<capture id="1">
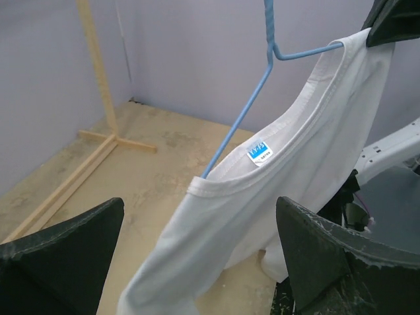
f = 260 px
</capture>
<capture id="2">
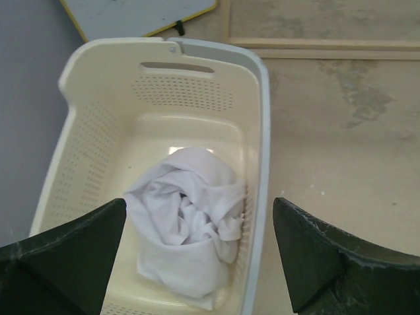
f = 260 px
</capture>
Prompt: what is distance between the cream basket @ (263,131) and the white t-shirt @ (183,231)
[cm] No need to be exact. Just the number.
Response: 20

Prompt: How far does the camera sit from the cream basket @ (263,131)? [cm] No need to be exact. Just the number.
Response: 29

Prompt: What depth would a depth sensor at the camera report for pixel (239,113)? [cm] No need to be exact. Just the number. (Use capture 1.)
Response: 93

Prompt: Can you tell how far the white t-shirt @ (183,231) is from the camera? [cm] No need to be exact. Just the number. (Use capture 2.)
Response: 39

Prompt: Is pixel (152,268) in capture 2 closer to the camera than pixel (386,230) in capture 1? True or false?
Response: true

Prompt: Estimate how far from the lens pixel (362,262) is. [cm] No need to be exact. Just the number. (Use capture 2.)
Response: 6

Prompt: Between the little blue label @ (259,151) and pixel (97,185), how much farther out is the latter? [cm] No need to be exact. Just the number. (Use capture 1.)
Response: 43

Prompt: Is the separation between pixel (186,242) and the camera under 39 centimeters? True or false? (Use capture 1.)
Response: true

